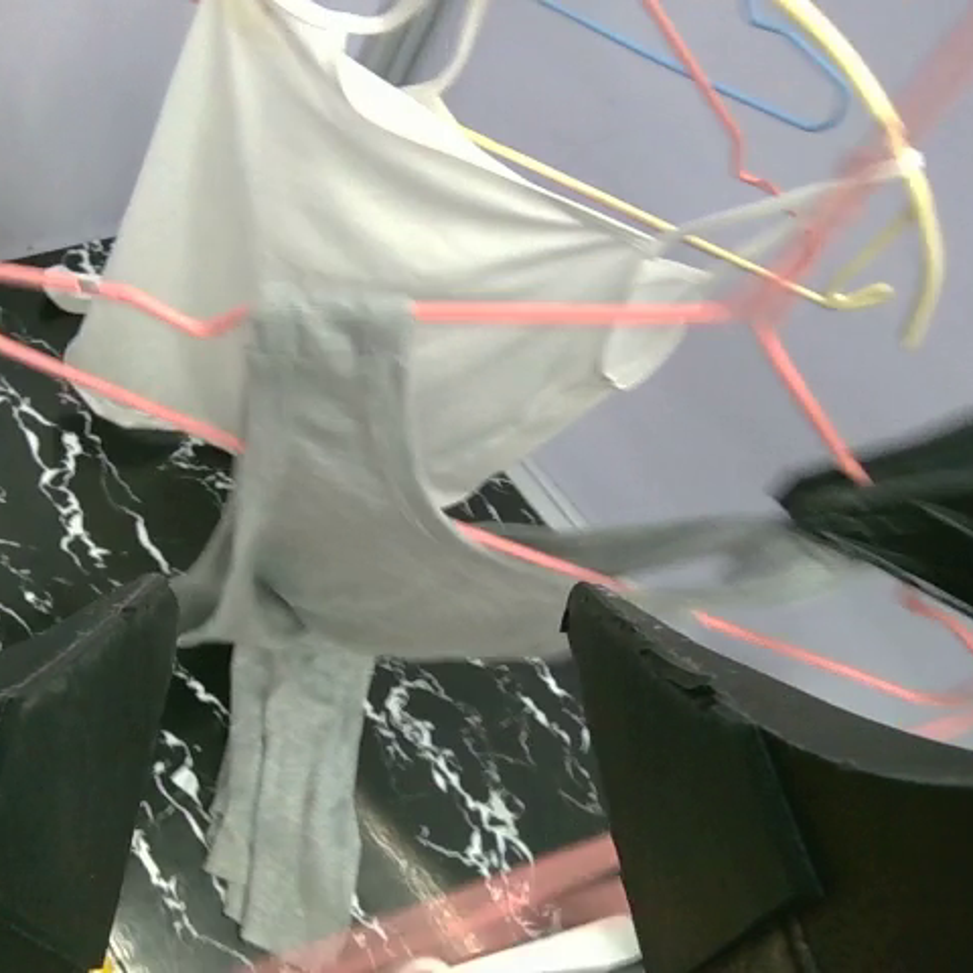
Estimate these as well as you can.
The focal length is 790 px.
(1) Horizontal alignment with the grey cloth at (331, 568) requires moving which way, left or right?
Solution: Left
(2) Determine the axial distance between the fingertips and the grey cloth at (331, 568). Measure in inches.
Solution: 4.1 inches
